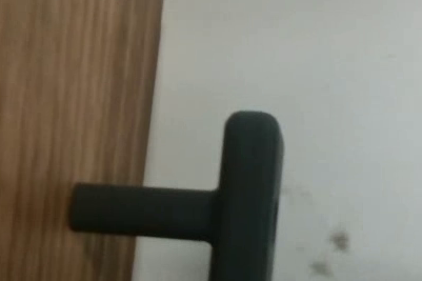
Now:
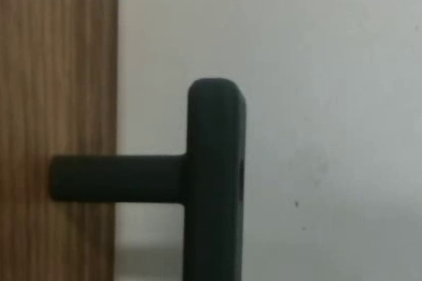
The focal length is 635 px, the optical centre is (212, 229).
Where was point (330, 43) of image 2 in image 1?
out of view
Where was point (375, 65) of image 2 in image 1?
out of view
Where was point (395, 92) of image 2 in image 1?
out of view
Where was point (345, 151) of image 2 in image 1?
out of view
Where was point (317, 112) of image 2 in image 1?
out of view
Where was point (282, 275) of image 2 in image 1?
out of view
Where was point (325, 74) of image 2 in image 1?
out of view
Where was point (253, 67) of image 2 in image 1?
out of view
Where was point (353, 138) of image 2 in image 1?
out of view
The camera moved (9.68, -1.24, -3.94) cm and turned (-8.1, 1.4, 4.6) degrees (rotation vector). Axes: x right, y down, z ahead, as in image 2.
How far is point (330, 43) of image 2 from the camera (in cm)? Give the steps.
In image 1: out of view, so can't triangulate
Estimated depth ≈ 23.7 cm
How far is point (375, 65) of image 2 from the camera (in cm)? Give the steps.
In image 1: out of view, so can't triangulate
Estimated depth ≈ 23.4 cm
